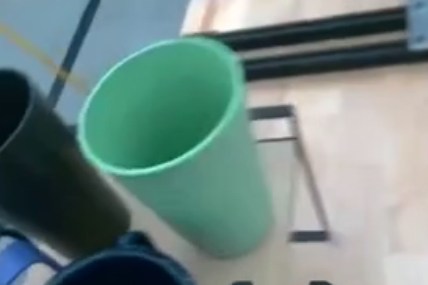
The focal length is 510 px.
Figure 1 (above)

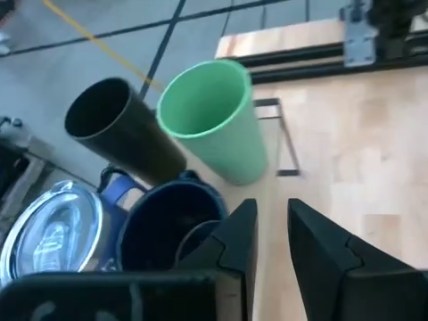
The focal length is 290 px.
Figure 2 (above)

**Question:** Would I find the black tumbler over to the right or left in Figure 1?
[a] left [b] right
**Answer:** a

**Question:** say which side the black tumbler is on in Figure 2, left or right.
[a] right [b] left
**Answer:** b

